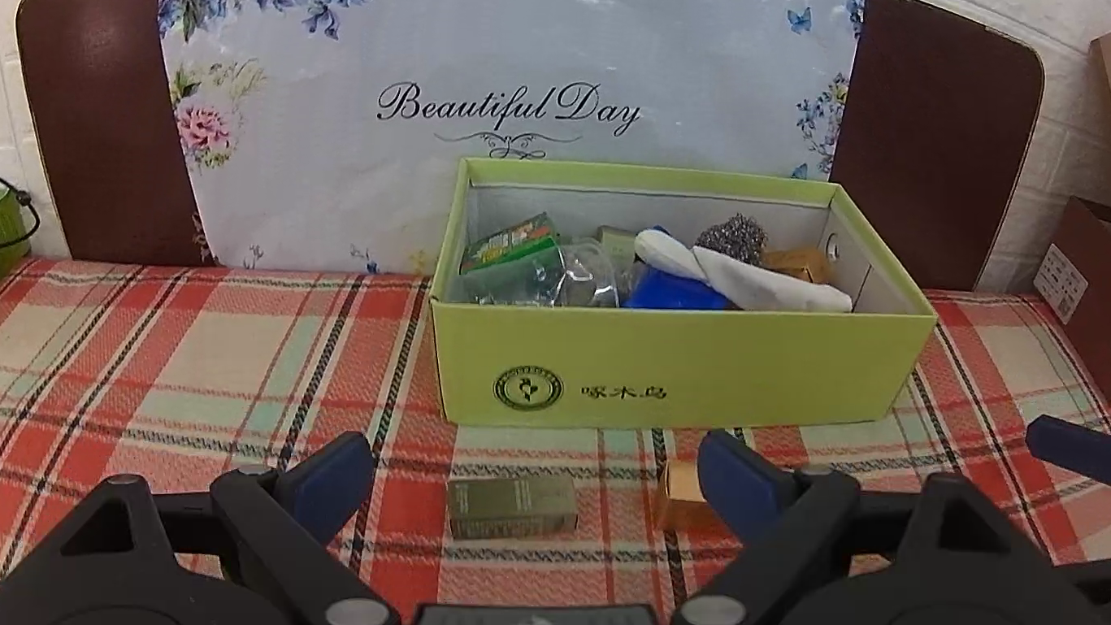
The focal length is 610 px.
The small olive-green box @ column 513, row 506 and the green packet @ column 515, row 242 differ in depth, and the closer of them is the small olive-green box.
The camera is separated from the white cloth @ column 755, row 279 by 32.1 centimetres.
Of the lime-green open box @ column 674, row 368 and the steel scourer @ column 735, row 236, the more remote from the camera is the steel scourer.
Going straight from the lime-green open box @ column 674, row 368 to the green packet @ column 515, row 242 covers 13.1 centimetres.
